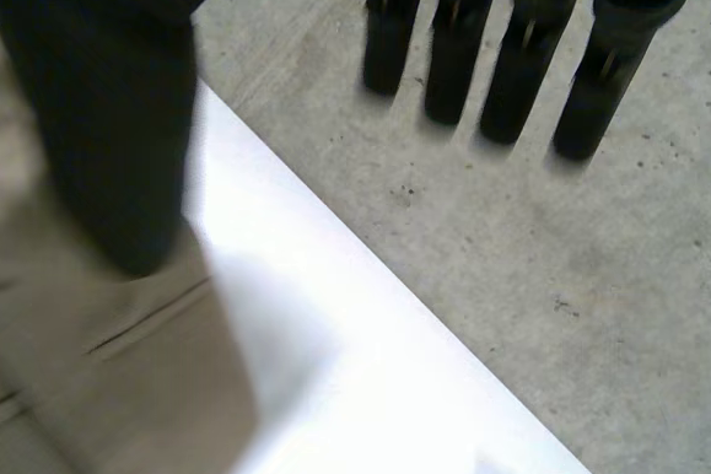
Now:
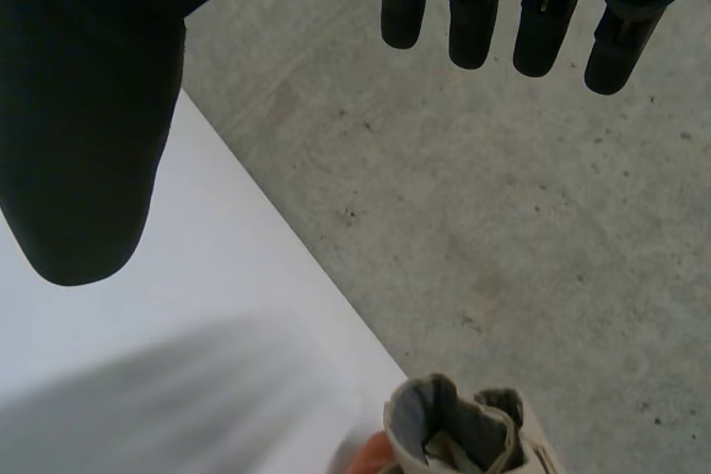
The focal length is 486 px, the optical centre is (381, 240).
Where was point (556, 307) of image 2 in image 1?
[670, 279]
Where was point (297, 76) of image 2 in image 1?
[323, 26]
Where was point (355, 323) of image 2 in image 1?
[432, 323]
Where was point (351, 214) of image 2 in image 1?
[409, 191]
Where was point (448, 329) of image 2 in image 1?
[540, 317]
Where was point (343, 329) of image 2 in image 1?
[428, 337]
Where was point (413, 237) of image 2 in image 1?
[488, 212]
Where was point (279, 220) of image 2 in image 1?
[323, 208]
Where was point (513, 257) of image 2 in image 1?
[614, 224]
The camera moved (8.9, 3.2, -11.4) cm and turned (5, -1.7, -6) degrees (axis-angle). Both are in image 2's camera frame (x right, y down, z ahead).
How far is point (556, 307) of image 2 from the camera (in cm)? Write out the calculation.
In image 1: (670, 279)
Lens distortion: small
Corrected for the turn = (670, 279) rotated by (-5, 1.7, 6) degrees = (686, 355)
Disparity in x = 686 - 556 = 130 px
Pixels from centre = 686 - 381 = 305 px
Depth = (focal length × move right - pixels from centre × move ahead) / disparity = (486 × 8.9 - 305 × (-11.4)) / 130 = (4325.4 - (-3477)) / 130 = 7802.4 / 130 = 60.0 cm
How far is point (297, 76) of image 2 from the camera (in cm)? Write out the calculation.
In image 1: (323, 26)
Lens distortion: small
Corrected for the turn = (323, 26) rotated by (-5, 1.7, 6) degrees = (359, 71)
Disparity in x = 359 - 297 = 62 px
Pixels from centre = 359 - 381 = -22 px
Depth = (focal length × move right - pixels from centre × move ahead) / disparity = (486 × 8.9 - (-22) × (-11.4)) / 62 = (4325.4 - 250.8) / 62 = 4074.6 / 62 = 65.7 cm
